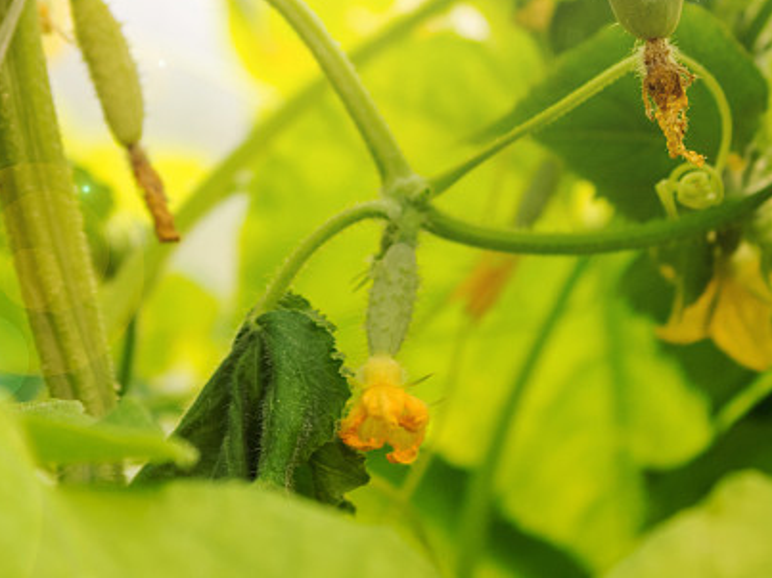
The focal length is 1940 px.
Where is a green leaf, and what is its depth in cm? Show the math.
Pixel: (623, 119)
Edge pixels: (497, 133), (759, 71)
Size in pixels = √((759 - 497)² + (133 - 71)²) = 269 px
Physical size ≈ 6.2 cm
Depth = focal length · physical size / size in pixels = 1940 · 6.2 / 269 = 44.7 cm
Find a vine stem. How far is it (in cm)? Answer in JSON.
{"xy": [612, 234], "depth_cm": 39.5}
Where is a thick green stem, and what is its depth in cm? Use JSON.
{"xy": [41, 207], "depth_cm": 40.2}
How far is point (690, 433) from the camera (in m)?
0.566
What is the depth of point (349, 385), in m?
0.363
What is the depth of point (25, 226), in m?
0.402
